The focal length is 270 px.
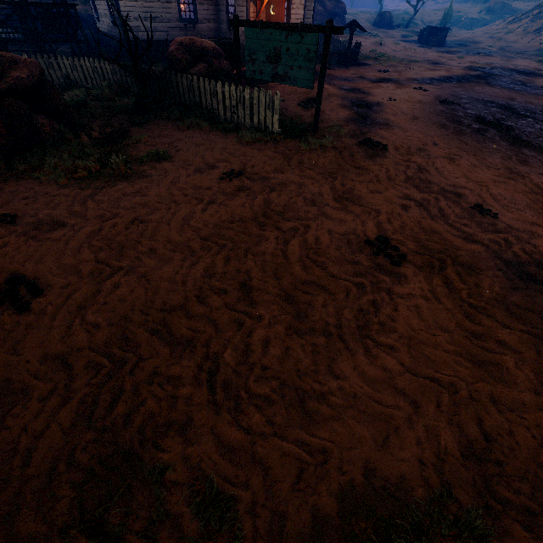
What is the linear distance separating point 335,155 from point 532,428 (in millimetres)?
5997

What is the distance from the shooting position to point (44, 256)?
12.1 ft

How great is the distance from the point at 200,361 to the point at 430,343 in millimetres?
2385

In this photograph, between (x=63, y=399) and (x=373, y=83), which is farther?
(x=373, y=83)

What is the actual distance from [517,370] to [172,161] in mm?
6710

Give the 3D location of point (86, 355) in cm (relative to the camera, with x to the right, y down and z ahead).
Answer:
(-179, 81, 263)

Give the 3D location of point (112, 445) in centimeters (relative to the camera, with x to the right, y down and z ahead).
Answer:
(-125, 136, 213)

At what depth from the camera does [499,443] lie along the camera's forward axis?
219 centimetres

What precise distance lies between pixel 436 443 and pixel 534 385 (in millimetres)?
1254

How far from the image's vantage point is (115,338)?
2809 millimetres

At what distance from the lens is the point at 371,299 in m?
3.26

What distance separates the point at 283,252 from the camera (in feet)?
12.7

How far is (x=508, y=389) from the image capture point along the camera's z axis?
8.32 feet

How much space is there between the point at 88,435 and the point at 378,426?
92.7 inches

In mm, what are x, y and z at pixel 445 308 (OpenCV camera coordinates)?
(2076, 439, 3232)

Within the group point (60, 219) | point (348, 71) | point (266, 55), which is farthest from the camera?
point (348, 71)

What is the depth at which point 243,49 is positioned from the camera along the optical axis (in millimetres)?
16781

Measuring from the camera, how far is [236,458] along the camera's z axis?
2.09 m

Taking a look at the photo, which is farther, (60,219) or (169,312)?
(60,219)

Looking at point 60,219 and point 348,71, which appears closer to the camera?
point 60,219

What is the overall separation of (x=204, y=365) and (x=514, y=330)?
339cm

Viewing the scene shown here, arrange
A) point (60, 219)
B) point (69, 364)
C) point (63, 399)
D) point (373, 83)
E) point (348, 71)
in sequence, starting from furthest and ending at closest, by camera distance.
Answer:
point (348, 71) → point (373, 83) → point (60, 219) → point (69, 364) → point (63, 399)

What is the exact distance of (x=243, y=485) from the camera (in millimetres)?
1966
